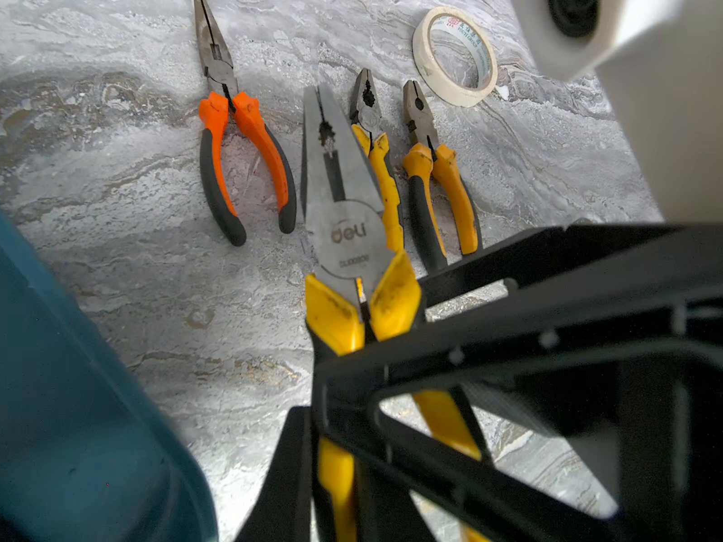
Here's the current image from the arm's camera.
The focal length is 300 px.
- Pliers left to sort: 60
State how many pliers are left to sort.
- 60 pliers
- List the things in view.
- Pliers, a roll of tape, a blue container, a black gripper
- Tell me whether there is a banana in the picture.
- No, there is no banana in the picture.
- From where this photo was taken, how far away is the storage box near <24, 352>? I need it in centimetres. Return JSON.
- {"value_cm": 13.1}
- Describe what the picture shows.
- A black gripper holds a pair of yellow-handled pliers above a grey marbled surface where more pliers, a roll of tape and a blue container sit.
